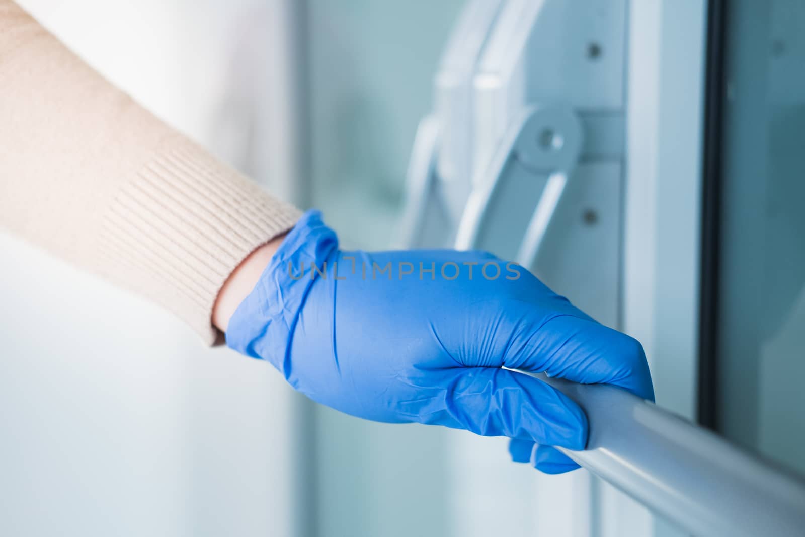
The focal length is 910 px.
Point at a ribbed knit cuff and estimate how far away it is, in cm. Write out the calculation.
Position in the image: (187, 230)
Endpoints: (117, 282), (251, 182)
Size in pixels = √((251 - 117)² + (282 - 182)²) = 167 px
Real size ≈ 6.5 cm
Distance from the camera = focal length · real size / size in pixels = 910 · 6.5 / 167 = 35.4 cm
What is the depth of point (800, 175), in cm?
36.7
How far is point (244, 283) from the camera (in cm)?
34.3
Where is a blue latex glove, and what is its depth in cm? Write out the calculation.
Position in the image: (432, 340)
Endpoints: (245, 299), (651, 395)
Size in pixels = √((651 - 245)² + (395 - 299)²) = 417 px
Real size ≈ 14.2 cm
Distance from the camera = focal length · real size / size in pixels = 910 · 14.2 / 417 = 31.0 cm
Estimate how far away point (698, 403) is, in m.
0.40
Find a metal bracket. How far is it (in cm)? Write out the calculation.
Position in the image: (523, 183)
Endpoints: (488, 248), (565, 106)
Size in pixels = √((565 - 488)² + (248 - 106)²) = 162 px
Real size ≈ 7.2 cm
Distance from the camera = focal length · real size / size in pixels = 910 · 7.2 / 162 = 40.4 cm
